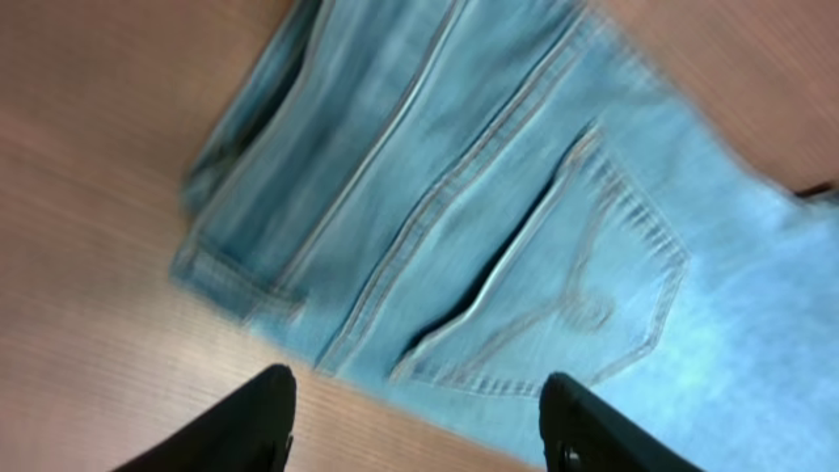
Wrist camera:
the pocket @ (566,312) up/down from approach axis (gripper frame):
3in down
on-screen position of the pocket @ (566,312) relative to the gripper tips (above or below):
above
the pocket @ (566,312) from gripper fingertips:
7in
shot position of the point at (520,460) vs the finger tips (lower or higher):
lower
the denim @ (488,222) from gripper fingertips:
5in
